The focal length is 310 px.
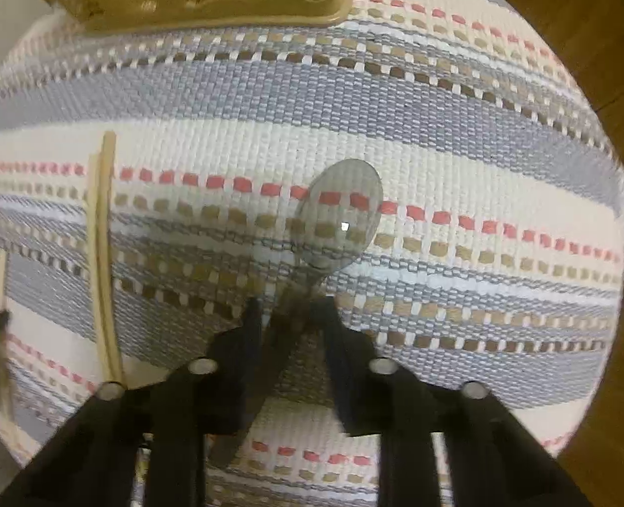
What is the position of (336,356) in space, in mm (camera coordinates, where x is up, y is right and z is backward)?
(-32, 8, -91)

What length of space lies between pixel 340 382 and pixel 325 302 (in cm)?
4.7

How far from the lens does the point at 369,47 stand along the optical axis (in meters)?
0.131

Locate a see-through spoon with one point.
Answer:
[338, 210]

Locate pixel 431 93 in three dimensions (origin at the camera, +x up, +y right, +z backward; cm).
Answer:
(7.9, 6.2, -13.1)

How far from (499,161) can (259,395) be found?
0.165 m

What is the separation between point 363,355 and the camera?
8.9 centimetres

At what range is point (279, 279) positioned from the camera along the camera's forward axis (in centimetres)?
13.3

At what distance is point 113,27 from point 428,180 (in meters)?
0.216

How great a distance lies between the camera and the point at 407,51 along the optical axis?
0.131 metres

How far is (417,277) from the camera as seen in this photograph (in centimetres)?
13.2

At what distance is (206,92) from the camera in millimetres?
134

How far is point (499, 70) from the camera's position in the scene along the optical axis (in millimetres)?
129

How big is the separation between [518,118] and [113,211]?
22.5 centimetres

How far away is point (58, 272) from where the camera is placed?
136 millimetres
